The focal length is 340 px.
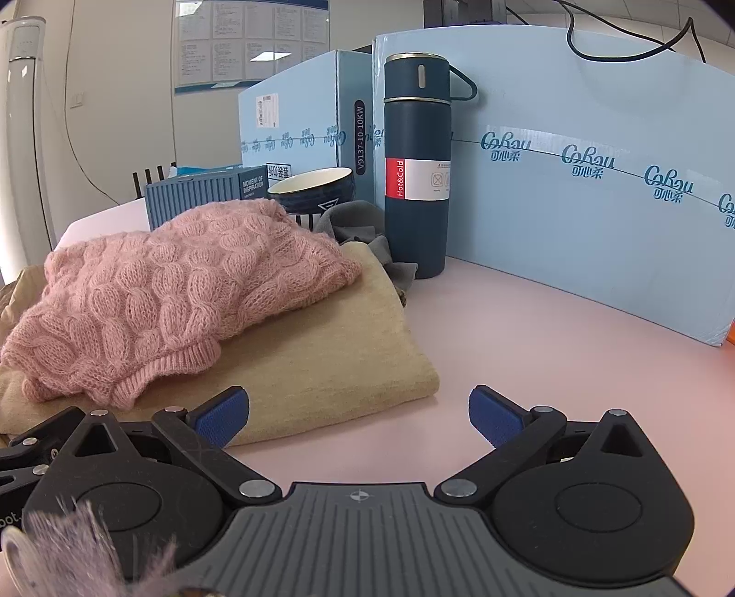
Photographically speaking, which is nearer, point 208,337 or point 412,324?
point 208,337

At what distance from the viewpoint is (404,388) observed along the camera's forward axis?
18.6cm

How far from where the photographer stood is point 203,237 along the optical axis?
0.709 ft

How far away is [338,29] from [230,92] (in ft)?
3.44

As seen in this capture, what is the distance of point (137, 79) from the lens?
1.36 meters

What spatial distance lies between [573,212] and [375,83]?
27.2 cm

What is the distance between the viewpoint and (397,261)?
0.34 metres

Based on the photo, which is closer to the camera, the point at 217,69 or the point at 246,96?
the point at 246,96

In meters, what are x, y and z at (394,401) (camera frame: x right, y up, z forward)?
(0.021, -0.053, 0.186)

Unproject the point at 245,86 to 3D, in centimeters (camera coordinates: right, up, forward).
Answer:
(-72.6, 144.3, 182.8)

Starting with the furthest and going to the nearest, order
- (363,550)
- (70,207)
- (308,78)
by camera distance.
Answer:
(70,207), (308,78), (363,550)

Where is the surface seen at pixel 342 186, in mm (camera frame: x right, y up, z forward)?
(-17, 144, 393)

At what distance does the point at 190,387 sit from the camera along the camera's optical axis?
0.17 m

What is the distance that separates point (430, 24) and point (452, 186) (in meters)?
0.27

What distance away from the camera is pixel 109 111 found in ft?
4.37

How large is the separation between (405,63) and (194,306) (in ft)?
0.88

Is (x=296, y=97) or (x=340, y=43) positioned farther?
(x=340, y=43)

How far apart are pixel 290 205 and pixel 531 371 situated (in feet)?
1.02

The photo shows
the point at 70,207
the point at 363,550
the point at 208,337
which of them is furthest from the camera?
the point at 70,207

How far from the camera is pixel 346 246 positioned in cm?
27.3

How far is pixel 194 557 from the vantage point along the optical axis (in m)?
0.04

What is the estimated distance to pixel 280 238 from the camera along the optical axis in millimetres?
225

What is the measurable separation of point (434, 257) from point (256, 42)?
2323 millimetres
